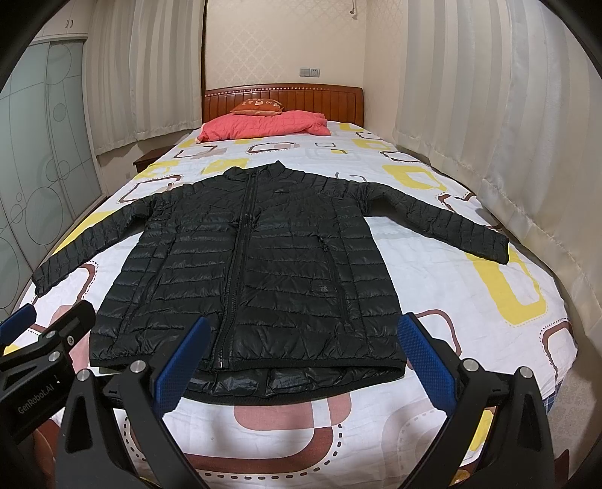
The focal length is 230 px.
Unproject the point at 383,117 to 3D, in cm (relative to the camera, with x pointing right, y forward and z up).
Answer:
(56.2, 134.3, 94.6)

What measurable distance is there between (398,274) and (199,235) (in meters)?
0.39

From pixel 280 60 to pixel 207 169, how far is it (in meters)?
1.41

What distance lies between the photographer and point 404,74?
82.0 cm

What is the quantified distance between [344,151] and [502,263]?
85.3cm

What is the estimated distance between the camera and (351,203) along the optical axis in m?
0.56

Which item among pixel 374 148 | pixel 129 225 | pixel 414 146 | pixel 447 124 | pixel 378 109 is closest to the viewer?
pixel 129 225

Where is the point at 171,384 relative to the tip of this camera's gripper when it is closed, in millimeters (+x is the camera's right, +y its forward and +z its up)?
(-48, -65, -11)

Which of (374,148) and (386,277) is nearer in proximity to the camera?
(386,277)

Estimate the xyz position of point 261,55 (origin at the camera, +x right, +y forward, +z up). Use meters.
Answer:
(-0.338, 1.375, 1.629)

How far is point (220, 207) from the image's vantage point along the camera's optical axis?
0.53 meters

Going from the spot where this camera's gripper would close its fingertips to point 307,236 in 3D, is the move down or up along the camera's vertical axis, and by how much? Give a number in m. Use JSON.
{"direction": "up", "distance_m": 0.069}

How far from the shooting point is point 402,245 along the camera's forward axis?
0.46 metres

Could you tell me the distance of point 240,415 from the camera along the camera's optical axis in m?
0.20

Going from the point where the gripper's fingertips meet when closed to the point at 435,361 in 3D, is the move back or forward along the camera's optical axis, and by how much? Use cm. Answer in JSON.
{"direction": "back", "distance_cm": 5.8}

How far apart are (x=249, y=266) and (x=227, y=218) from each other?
17.7 centimetres

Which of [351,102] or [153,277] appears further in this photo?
[351,102]

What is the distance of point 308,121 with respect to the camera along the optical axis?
1.31 meters

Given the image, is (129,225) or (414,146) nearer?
(129,225)

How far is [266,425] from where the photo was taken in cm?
19.5

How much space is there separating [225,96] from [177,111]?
436 millimetres

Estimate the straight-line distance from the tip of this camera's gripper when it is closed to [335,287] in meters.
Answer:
0.23

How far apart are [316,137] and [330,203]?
0.95m

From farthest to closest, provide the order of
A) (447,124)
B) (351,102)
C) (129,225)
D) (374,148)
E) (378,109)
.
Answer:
(351,102) > (378,109) > (374,148) > (447,124) > (129,225)

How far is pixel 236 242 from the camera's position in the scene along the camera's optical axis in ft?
1.39

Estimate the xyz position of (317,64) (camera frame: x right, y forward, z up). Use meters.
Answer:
(0.129, 1.465, 1.580)

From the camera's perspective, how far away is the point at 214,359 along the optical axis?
22.9 cm
